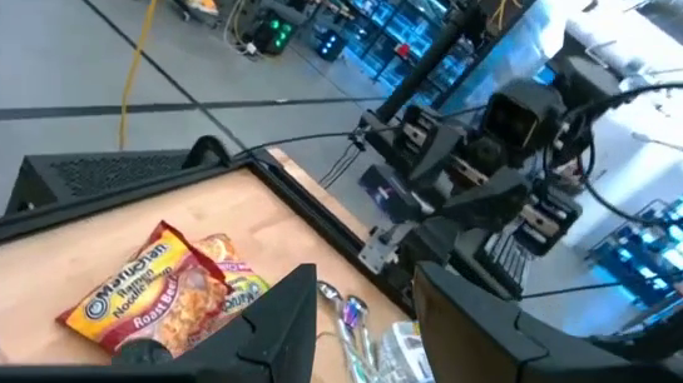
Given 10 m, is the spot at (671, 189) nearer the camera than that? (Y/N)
Y
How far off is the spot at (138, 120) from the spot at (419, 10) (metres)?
roughly 3.80 m
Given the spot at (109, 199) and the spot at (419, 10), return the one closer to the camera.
the spot at (109, 199)
